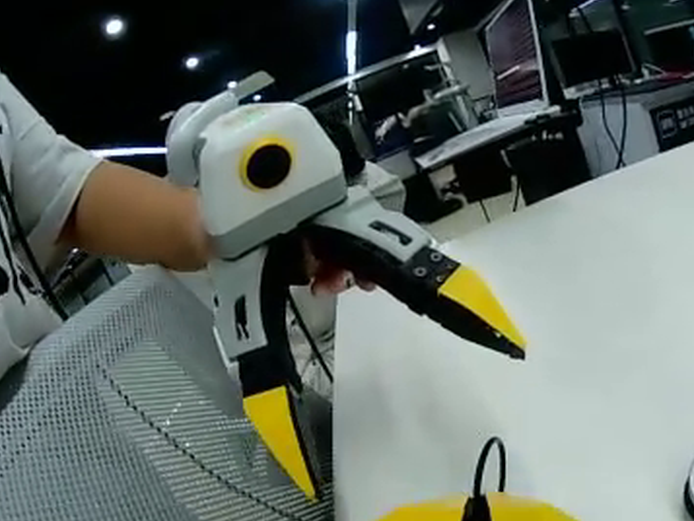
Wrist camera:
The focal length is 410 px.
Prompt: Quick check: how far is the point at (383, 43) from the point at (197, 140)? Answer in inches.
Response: 199.6 inches

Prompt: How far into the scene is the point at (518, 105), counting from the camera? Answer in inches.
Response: 28.6 inches

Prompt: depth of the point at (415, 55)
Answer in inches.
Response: 179.1 inches

